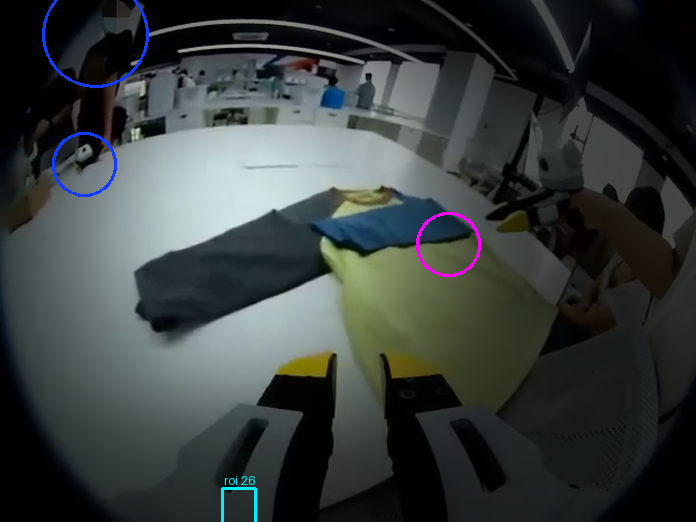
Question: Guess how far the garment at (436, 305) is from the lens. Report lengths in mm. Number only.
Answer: 262

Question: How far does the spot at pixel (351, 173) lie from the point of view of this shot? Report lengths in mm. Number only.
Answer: 544

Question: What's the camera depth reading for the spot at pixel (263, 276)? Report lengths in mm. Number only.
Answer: 236

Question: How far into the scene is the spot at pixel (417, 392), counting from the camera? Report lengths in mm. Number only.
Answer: 75

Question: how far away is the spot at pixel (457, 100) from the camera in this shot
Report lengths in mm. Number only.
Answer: 3087

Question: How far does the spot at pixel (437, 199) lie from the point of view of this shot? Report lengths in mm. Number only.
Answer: 552

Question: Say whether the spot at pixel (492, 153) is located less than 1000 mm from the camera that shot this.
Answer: No

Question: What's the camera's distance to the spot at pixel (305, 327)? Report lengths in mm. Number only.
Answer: 205

